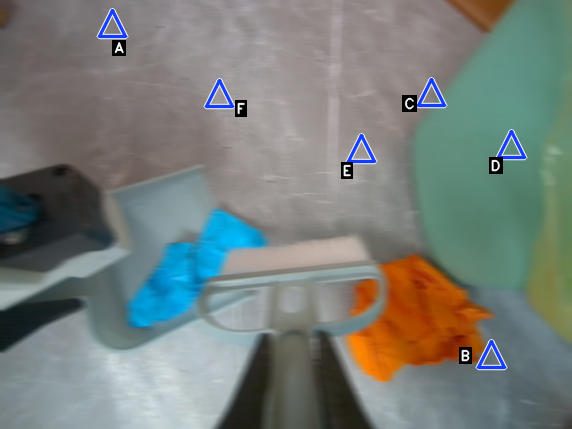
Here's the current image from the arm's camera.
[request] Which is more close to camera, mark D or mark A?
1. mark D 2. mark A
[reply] 1
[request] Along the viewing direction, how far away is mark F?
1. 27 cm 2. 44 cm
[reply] 1
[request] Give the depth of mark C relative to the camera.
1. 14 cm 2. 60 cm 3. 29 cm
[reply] 3
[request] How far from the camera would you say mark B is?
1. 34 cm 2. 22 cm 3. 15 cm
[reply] 2
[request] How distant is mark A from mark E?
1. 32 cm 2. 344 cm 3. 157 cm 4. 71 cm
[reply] 1
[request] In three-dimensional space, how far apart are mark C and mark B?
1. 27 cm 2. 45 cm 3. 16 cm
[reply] 1
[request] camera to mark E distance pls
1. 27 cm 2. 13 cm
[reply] 1
